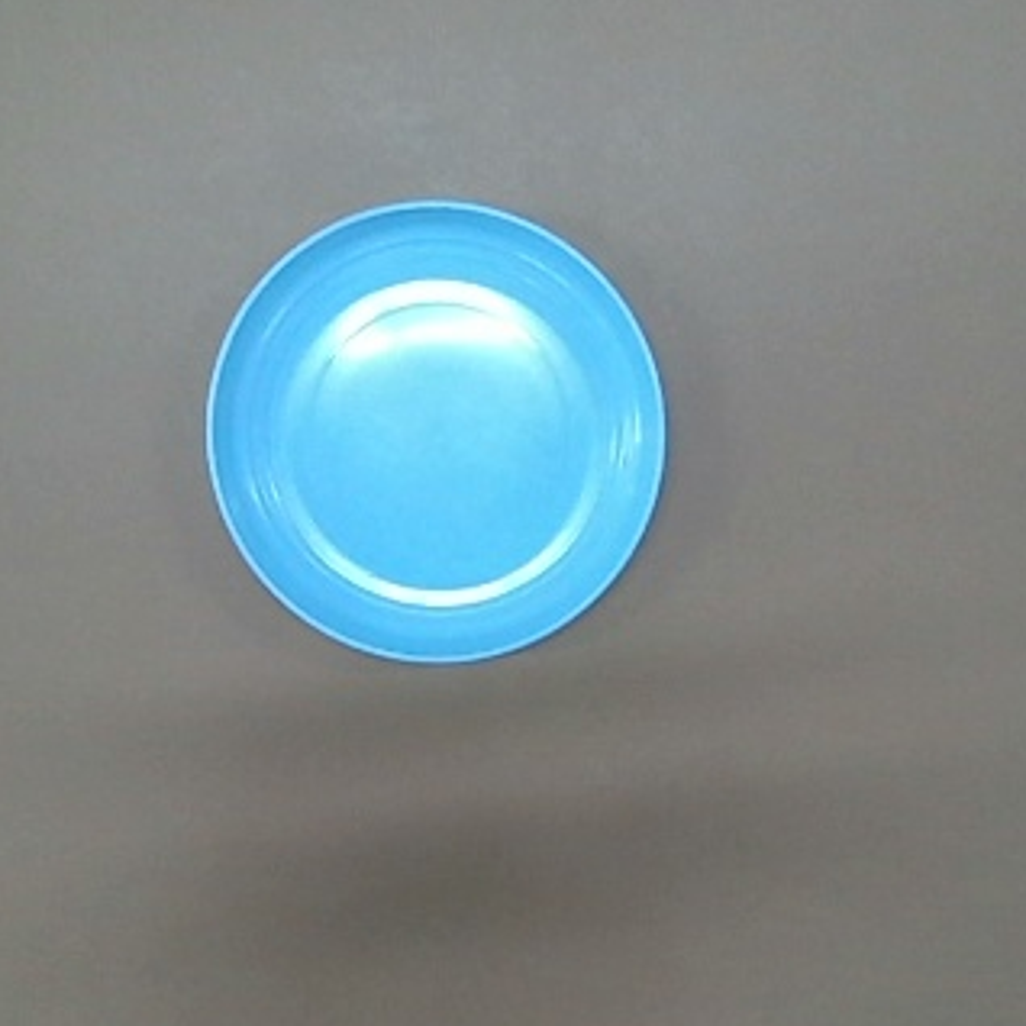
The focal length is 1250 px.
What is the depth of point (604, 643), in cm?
57.9
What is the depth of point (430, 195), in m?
0.55
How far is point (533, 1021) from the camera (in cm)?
61.0
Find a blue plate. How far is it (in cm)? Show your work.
Location: (437, 401)
Endpoints: (208, 432), (663, 432)
Apparent size = 663 - 208 = 455 px
True size ≈ 19.7 cm
Depth = focal length × true size / apparent size = 1250 × 19.7 / 455 = 54.1 cm
